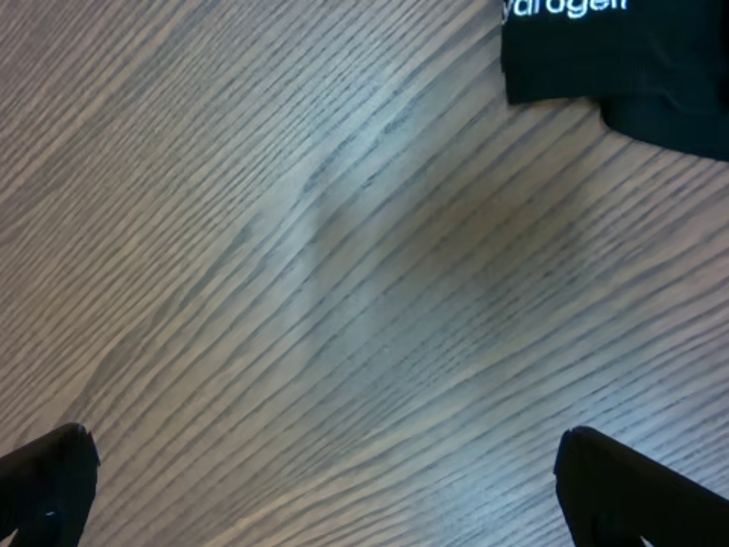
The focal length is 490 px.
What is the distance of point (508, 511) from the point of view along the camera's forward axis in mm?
253

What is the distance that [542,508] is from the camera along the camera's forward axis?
251 mm

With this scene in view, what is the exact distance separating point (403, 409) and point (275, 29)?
0.187 meters

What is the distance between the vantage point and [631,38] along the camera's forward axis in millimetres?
184

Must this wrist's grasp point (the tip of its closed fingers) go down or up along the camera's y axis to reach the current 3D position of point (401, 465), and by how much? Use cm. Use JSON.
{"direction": "down", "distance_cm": 6.4}

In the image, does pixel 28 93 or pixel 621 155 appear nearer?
pixel 621 155

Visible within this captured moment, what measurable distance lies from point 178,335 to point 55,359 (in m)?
0.080

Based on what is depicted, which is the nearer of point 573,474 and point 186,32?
point 573,474

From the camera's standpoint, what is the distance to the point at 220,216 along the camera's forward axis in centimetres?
23.5

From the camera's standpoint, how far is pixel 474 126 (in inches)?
8.39

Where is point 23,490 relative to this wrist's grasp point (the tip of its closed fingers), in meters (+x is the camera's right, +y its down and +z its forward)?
(-0.043, -0.002, -0.025)

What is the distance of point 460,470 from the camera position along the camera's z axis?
0.251m

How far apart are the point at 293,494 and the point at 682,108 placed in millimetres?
253

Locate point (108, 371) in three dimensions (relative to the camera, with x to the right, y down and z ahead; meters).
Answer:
(-0.142, 0.055, 0.263)

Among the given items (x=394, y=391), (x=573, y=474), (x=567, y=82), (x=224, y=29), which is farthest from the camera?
(x=394, y=391)

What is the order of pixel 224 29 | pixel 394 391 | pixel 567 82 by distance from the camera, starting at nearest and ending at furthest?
pixel 567 82, pixel 224 29, pixel 394 391

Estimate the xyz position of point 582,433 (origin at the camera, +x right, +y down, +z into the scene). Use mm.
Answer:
(39, 29, 92)

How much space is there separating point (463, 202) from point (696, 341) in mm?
117

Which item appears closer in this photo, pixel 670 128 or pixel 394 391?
pixel 670 128

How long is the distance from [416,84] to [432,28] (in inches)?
0.89

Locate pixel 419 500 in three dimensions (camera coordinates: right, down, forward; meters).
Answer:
(0.028, 0.118, 0.258)

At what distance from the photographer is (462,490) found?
9.98 inches

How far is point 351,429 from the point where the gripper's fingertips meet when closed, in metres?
0.165

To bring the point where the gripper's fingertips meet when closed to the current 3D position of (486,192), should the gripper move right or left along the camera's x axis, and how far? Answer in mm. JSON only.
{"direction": "right", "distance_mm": 60}

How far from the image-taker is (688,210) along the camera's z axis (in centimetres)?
21.2

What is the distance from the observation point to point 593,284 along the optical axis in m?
0.223

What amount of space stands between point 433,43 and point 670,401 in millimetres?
189
